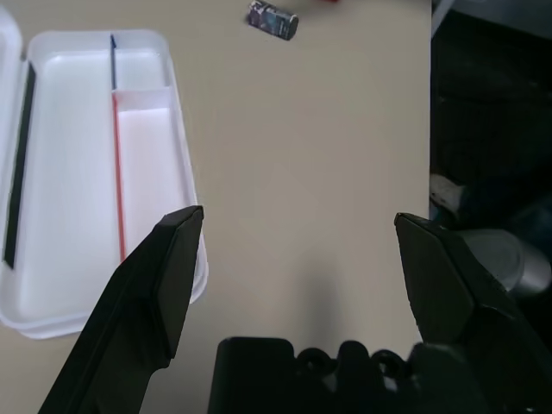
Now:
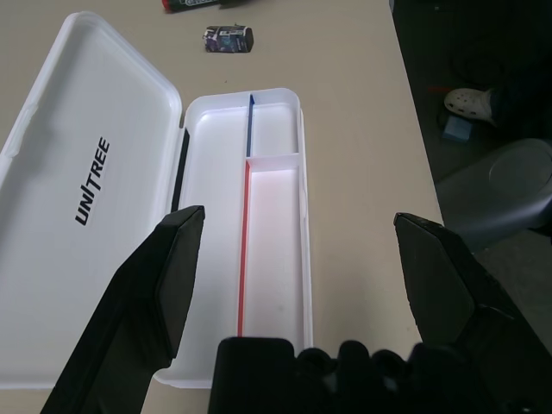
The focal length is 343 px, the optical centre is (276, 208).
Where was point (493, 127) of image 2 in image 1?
[455, 220]
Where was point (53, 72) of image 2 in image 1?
out of view
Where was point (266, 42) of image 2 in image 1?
[307, 38]
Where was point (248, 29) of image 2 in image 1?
[296, 17]
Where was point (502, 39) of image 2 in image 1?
[485, 148]
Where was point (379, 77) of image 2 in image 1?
[403, 110]
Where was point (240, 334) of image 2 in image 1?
hidden
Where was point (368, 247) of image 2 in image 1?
[348, 261]
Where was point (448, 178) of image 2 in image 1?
hidden
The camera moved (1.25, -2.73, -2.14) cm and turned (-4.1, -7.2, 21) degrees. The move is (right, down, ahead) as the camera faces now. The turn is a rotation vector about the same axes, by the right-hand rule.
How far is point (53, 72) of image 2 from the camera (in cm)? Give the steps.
Same point in image 1: out of view, so can't triangulate
Depth ≈ 17.4 cm
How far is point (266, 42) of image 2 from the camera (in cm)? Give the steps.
Same point in image 1: (307, 38)
Lens distortion: small
Corrected for the turn = (307, 38) rotated by (4.1, 7.2, -21) degrees = (281, -3)
Disparity in y = -3 - 42 = -45 px
Pixels from centre = -3 - 208 = -211 px
Depth = (focal length × move down - pixels from centre × move ahead) / disparity = (343 × (-2.73) - (-211) × (-2.14)) / (-45) = (-936.39 - 451.54) / (-45) = -1387.93 / (-45) = 30.8 cm
